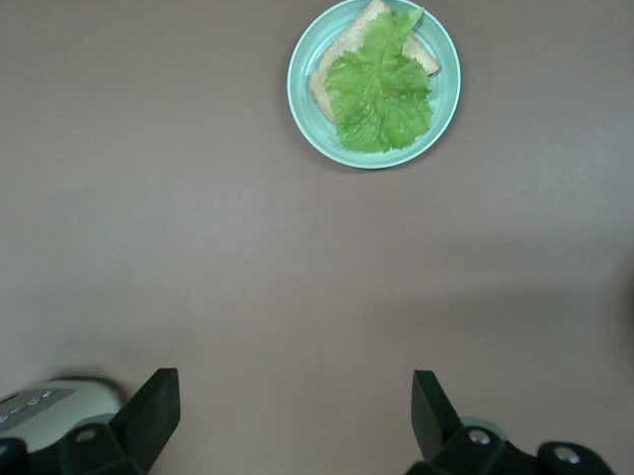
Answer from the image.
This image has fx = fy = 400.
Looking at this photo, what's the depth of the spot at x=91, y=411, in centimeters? 47 cm.
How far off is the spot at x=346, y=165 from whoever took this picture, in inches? 19 in.
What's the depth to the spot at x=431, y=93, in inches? 19 in.
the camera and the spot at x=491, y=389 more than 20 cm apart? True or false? True.
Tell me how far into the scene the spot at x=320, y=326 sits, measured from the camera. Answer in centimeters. 50 cm.
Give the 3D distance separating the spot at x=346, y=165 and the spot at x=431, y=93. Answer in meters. 0.13 m.
